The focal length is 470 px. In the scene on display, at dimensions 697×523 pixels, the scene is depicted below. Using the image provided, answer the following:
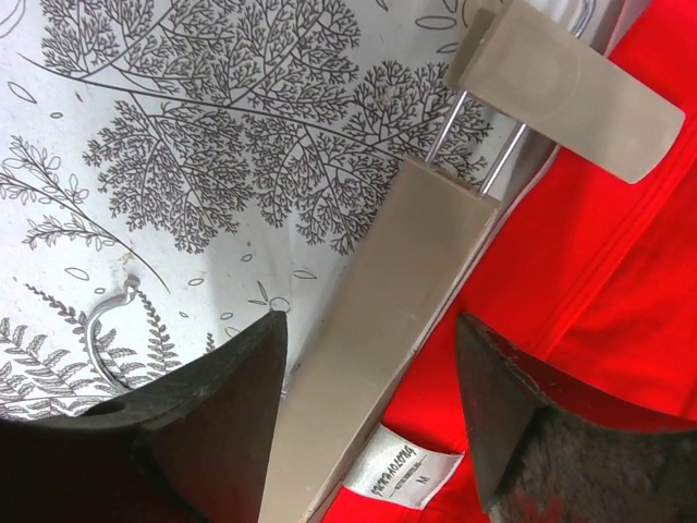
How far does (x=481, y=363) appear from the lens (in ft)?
0.34

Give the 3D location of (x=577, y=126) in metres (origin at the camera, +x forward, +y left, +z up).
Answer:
(0.106, -0.053, 0.031)

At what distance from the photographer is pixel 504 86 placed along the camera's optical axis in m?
0.10

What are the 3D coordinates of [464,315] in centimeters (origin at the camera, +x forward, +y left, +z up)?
(13.6, -3.4, -1.6)

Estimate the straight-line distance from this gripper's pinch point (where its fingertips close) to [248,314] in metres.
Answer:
0.04

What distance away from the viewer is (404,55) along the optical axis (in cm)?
12.4

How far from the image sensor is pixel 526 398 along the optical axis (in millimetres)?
78

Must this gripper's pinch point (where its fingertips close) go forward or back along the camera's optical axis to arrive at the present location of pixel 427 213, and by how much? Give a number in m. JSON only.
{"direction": "back", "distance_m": 0.020}

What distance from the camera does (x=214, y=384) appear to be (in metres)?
0.09

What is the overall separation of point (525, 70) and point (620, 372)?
0.319ft

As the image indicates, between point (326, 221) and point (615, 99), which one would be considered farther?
point (326, 221)

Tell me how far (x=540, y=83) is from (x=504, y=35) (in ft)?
0.04

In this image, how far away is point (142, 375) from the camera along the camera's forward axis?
18.3 cm

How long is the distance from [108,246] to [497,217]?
0.415 ft

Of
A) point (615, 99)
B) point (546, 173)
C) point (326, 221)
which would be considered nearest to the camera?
point (615, 99)

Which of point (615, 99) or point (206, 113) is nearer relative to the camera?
point (615, 99)

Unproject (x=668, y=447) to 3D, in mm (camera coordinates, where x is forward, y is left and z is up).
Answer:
(42, -30, -17)

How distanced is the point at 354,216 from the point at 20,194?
11.1 cm

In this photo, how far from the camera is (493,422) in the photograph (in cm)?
9.3

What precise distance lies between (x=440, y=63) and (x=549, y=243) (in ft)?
0.19

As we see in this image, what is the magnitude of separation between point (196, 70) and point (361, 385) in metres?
0.10

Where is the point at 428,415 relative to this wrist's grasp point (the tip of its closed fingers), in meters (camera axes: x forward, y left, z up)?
(0.004, -0.020, -0.031)

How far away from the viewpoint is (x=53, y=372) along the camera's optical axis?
0.623ft

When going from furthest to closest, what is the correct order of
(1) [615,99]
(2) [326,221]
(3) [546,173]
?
(2) [326,221]
(3) [546,173]
(1) [615,99]

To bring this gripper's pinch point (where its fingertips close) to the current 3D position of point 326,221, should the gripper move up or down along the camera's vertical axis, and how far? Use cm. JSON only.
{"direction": "up", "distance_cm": 3.1}

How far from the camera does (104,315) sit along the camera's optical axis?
17.4 centimetres
